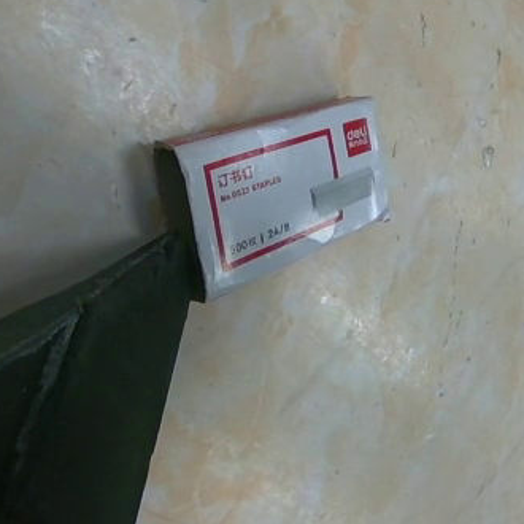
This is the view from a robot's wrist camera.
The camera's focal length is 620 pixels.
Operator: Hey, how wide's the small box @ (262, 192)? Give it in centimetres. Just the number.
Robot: 3.8
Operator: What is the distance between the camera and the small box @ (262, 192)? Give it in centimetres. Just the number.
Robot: 15.6
